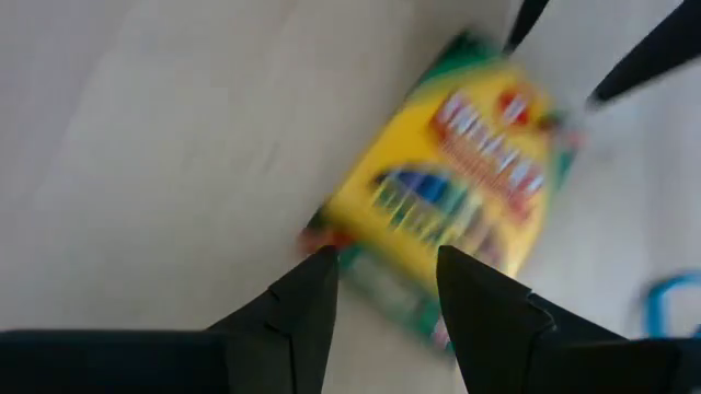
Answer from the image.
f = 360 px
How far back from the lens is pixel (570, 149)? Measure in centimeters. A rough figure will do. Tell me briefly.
Close to 15 cm.
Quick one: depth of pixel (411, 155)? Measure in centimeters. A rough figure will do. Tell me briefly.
Somewhere near 13 cm.
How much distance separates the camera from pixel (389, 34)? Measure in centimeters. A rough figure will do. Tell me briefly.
Close to 15 cm.
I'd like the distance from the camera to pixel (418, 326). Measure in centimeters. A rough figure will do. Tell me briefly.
The depth is 12 cm.
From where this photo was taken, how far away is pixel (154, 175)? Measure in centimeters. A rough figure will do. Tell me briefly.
Close to 11 cm.
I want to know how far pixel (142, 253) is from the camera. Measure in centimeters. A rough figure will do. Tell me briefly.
The depth is 10 cm.
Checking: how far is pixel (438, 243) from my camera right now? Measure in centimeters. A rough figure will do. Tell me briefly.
The depth is 12 cm.
